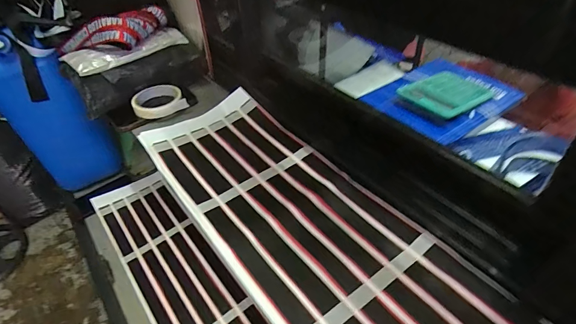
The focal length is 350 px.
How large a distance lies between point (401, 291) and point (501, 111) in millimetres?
372

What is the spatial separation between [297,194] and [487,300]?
0.889 ft

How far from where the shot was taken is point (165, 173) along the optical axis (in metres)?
0.551

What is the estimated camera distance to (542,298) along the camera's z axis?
0.369 metres

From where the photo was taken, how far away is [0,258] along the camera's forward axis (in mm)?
1778

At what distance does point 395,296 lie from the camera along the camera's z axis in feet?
1.295

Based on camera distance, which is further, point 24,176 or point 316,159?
point 24,176

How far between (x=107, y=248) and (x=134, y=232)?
2.61 inches

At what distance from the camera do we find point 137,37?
2.216ft

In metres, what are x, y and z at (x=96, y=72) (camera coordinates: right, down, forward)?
(-0.360, -0.169, 0.666)

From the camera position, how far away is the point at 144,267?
80.4 cm

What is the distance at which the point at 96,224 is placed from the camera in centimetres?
88.2

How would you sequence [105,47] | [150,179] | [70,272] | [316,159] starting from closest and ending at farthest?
[316,159] < [105,47] < [150,179] < [70,272]

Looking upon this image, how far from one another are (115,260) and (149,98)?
0.384 metres

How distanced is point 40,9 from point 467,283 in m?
1.036

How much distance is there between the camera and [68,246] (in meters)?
1.836

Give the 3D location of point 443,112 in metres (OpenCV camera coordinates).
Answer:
(0.244, -0.078, 0.555)

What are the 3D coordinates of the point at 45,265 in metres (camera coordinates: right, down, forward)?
(-1.207, 0.514, 1.760)

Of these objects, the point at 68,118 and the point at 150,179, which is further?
the point at 150,179

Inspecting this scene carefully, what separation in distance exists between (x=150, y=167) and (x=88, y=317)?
3.249ft

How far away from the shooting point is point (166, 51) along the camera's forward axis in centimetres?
72.0

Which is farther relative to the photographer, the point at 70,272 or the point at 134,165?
the point at 70,272

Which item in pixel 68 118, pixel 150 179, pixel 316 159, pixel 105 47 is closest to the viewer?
pixel 316 159
